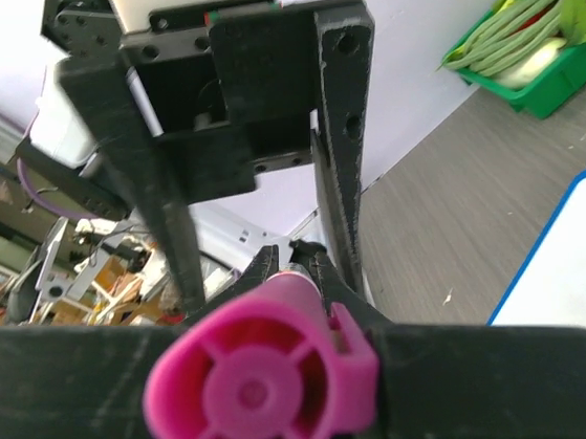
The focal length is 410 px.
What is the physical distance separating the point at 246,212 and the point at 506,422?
0.854 meters

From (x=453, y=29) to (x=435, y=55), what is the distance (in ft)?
0.157

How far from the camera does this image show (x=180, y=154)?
0.628 feet

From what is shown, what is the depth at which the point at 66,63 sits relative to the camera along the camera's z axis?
142mm

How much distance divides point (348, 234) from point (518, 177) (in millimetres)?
429

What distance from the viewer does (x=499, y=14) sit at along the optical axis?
1.774 ft

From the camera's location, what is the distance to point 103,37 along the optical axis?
0.755 ft

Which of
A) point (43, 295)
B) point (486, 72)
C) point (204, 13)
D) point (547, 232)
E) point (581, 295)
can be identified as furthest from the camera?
point (43, 295)

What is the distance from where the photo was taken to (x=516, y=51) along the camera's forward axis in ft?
1.691

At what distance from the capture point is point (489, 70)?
1.805 ft

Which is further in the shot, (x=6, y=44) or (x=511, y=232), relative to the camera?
(x=6, y=44)

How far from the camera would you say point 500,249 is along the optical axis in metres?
0.469

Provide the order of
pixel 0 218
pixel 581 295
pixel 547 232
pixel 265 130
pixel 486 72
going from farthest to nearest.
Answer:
1. pixel 0 218
2. pixel 486 72
3. pixel 547 232
4. pixel 581 295
5. pixel 265 130

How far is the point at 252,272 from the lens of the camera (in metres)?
0.116

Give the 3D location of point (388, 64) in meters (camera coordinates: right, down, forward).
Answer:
(0.168, -0.273, 0.708)

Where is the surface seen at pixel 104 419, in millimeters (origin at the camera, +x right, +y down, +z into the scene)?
(-14, 14, 30)

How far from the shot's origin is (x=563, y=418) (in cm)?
3.0

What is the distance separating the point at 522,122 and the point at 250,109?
1.675ft

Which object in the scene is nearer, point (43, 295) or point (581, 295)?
point (581, 295)

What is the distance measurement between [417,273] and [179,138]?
1.448 ft

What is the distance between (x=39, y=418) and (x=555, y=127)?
0.599m

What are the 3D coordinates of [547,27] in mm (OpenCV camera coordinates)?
(313, -236, 486)

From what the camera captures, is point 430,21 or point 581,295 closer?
point 581,295
